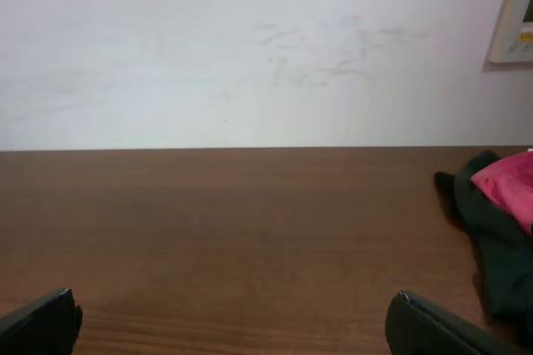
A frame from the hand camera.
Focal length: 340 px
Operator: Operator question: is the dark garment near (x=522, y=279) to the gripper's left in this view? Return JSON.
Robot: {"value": false}
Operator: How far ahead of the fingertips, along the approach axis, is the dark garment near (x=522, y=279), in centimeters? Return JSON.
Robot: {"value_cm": 16.8}
